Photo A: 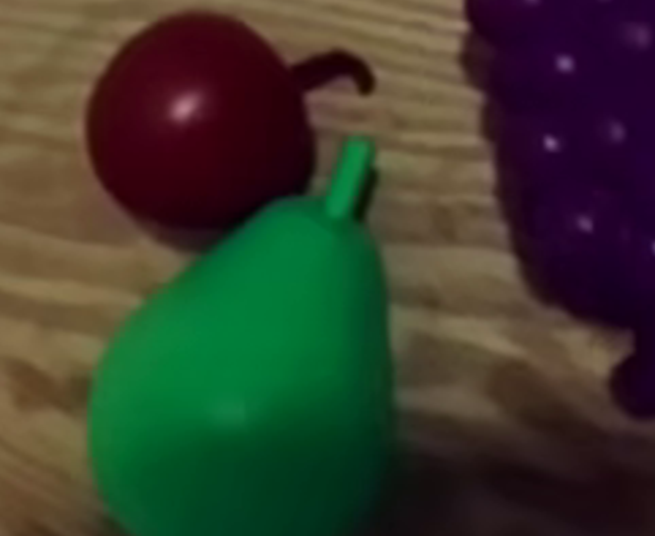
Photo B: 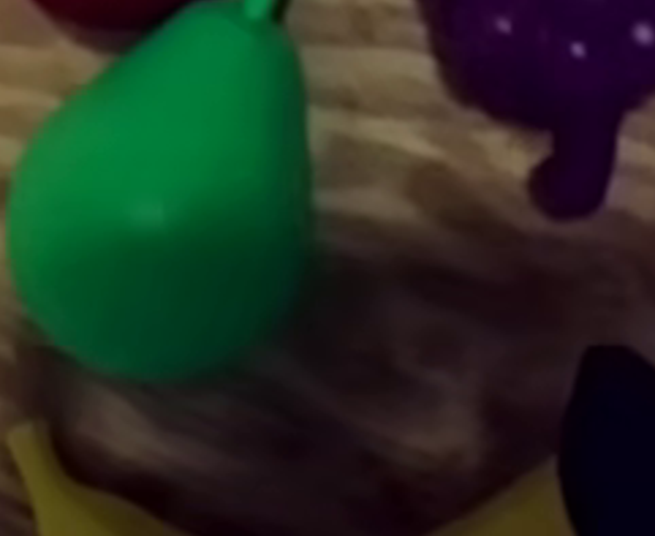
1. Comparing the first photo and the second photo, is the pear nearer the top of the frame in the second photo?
yes
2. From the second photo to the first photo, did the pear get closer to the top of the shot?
no
